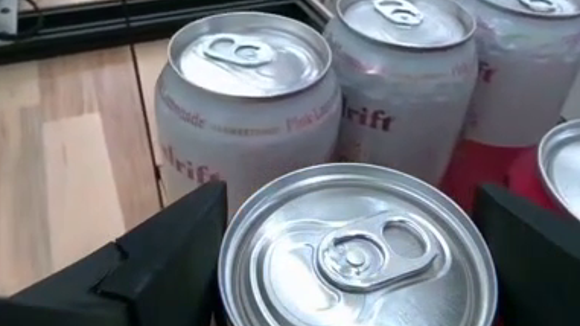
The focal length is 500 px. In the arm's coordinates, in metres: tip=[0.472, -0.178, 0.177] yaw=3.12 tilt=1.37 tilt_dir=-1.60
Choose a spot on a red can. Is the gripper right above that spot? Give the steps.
Red can: pixel (355, 262)
Where the gripper would land: (353, 204)
Offset right in the picture ≈ -0.002 m
Offset up in the picture ≈ -0.019 m
Picture right, in the arm's axes = (cos(yaw), sin(yaw)) = (cos(3.12), sin(3.12)) = (-1.000, 0.022)
Picture up, in the arm's axes = (-sin(yaw), cos(yaw)) = (-0.022, -1.000)
Move = offset right × picture right + offset up × picture up = -0.002 × (-1.000, 0.022) + (-0.019) × (-0.022, -1.000) = (0.002, 0.019) m
New position = tip + move = (0.472, -0.178) + (0.002, 0.019) = (0.474, -0.159) m
Length of the move = √(0.002² + 0.019²) = 0.019 m
Lined up (within 0.02 m)? 0.019 < 0.02, so yes
